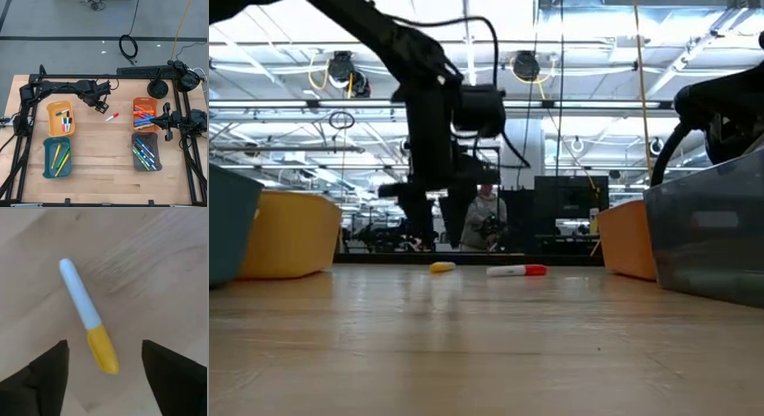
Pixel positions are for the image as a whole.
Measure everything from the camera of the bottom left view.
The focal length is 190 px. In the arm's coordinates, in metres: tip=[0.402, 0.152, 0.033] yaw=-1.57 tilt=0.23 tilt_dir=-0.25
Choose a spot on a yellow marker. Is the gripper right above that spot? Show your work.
Yellow marker: at (88, 316)
Where the gripper would land: (99, 337)
Offset right in the image ≈ -0.007 m
Offset up in the image ≈ 0.015 m
Image right, in the arm's axes = (cos(yaw), sin(yaw)) = (cos(-1.57), sin(-1.57)) = (0.001, -1.000)
Image up, in the arm's axes = (-sin(yaw), cos(yaw)) = (1.000, 0.001)
Move = offset right · image right + offset up · image up = -0.007 · (0.001, -1.000) + 0.015 · (1.000, 0.001) = (0.015, 0.007) m
Goal = tip + move = (0.402, 0.152) + (0.015, 0.007) = (0.417, 0.159) m
Length of the move = √(0.015² + 0.007²) = 0.017 m
Lined up (within 0.02 m)? 0.017 < 0.02, so yes
